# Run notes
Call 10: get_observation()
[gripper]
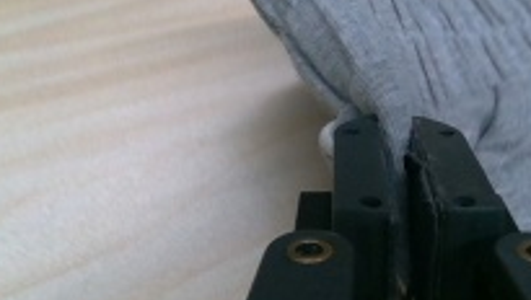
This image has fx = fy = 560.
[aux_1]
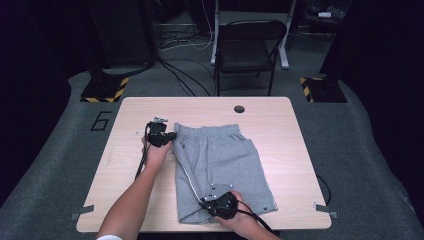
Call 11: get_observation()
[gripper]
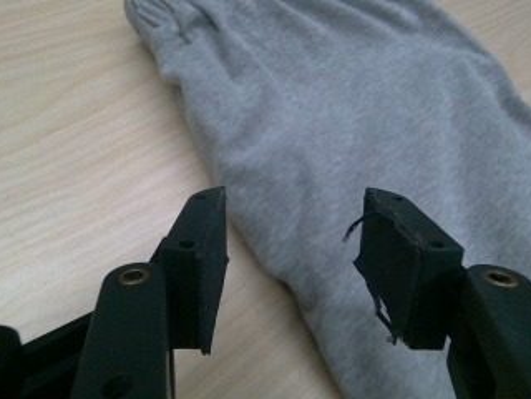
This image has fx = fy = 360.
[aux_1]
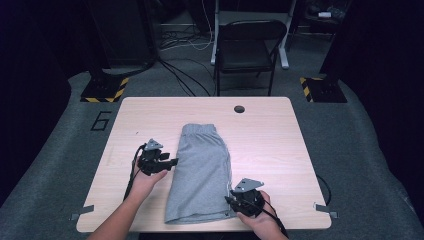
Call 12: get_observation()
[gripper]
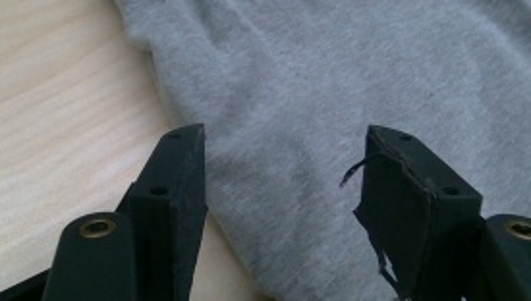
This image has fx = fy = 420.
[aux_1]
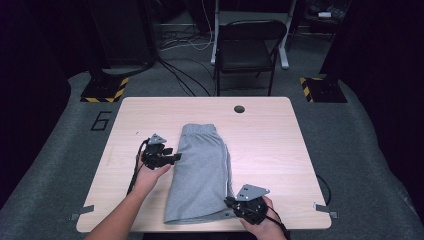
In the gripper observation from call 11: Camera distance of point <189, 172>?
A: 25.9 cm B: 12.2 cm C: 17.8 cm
C
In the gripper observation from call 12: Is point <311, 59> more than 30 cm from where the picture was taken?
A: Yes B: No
B
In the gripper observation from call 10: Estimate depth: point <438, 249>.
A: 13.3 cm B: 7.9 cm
B
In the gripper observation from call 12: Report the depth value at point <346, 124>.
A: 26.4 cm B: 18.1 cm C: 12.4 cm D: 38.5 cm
B
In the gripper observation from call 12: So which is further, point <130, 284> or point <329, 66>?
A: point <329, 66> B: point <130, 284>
A
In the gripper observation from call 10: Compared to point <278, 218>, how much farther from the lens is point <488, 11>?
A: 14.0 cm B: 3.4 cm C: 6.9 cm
B
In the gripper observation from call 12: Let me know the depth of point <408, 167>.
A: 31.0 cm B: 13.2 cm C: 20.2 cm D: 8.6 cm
D
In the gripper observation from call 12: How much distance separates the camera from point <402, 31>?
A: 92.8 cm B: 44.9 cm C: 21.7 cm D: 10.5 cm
C
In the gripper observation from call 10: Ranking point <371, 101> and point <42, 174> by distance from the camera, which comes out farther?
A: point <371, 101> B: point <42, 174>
B
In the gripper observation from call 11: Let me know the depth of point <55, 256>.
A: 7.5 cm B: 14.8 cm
B
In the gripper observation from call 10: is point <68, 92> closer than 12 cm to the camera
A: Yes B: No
B
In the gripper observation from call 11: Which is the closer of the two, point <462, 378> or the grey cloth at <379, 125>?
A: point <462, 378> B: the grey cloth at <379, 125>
A
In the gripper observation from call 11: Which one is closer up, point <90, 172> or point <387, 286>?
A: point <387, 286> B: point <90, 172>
A
